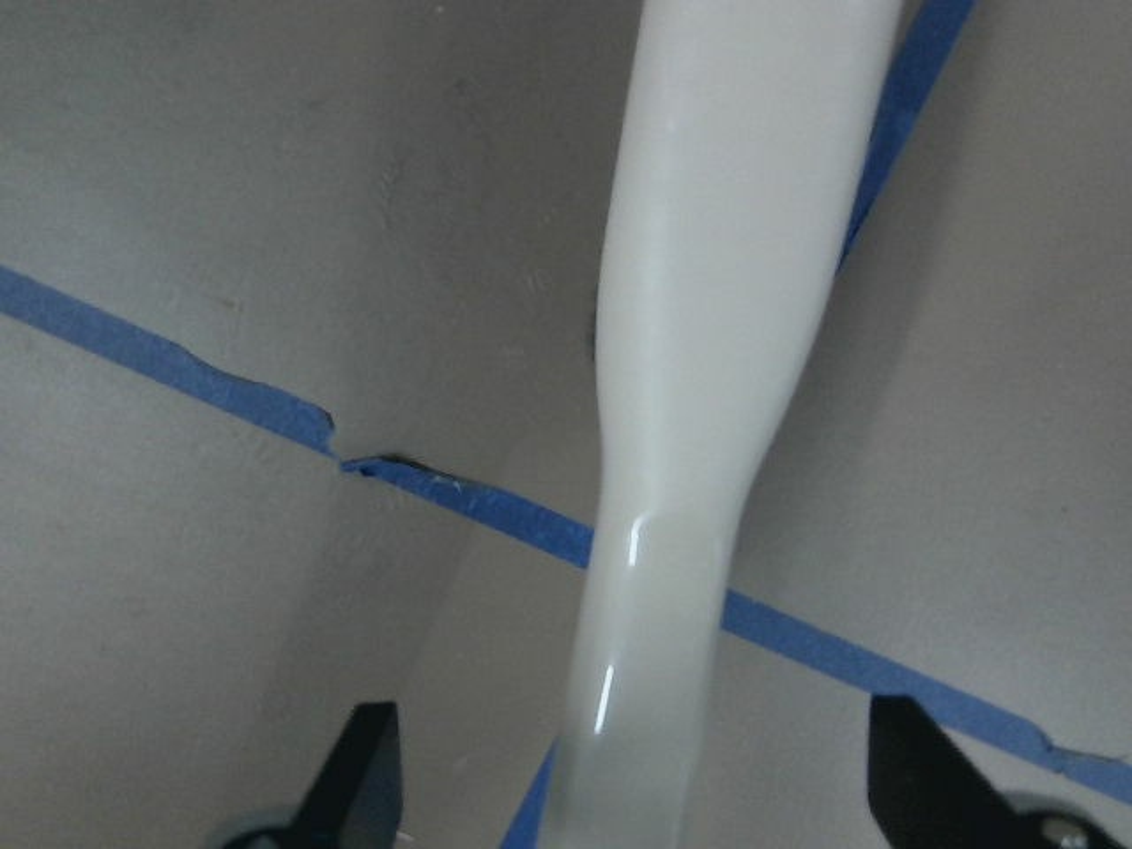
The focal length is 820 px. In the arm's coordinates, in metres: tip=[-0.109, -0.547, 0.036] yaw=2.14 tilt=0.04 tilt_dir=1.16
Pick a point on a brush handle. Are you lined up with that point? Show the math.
Brush handle: at (752, 92)
Where the gripper would land: (630, 723)
Error right in the image ≈ 0.018 m
Error up in the image ≈ 0.112 m
Image right, in the arm's axes = (cos(yaw), sin(yaw)) = (cos(2.14), sin(2.14)) = (-0.539, 0.842)
Image up, in the arm's axes = (-sin(yaw), cos(yaw)) = (-0.842, -0.539)
Move = error right · image right + error up · image up = 0.018 · (-0.539, 0.842) + 0.112 · (-0.842, -0.539) = (-0.104, -0.045) m
New position = tip + move = (-0.109, -0.547) + (-0.104, -0.045) = (-0.213, -0.592) m
Length of the move = √((-0.104)² + (-0.045)²) = 0.113 m
Lined up (within 0.02 m)? 0.113 ≥ 0.02, so no
